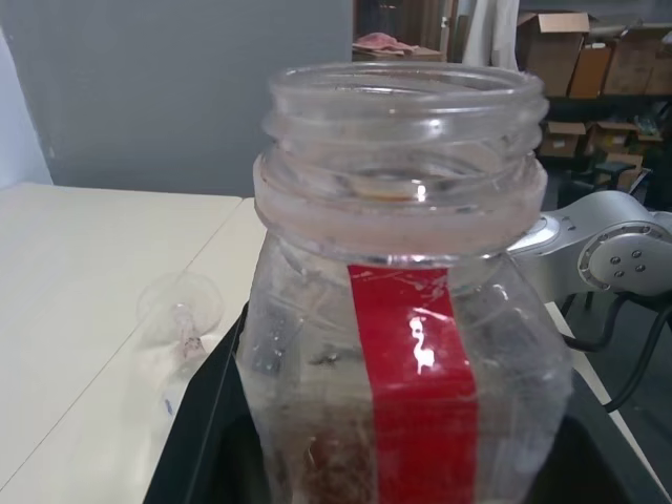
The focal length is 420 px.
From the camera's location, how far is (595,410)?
0.068m

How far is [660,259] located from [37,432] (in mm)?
425

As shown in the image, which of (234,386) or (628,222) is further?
(628,222)

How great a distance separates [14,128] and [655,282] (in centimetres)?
87.6

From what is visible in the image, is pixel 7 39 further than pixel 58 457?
Yes

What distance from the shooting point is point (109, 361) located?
33.1 centimetres

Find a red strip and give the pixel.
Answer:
[412,390]

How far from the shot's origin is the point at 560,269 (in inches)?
10.44

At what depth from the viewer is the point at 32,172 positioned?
0.708m

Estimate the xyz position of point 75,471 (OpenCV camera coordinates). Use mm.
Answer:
(-164, 138, 252)

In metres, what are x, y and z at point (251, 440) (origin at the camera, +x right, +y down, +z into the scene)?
(-0.013, 0.029, 0.063)

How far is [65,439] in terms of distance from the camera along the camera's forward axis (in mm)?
271

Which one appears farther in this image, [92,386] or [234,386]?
[92,386]

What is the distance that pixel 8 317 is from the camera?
37.4 cm

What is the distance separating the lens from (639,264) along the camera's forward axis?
25.4 cm

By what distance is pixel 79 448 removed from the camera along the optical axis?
10.43 inches

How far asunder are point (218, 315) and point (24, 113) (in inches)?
23.68
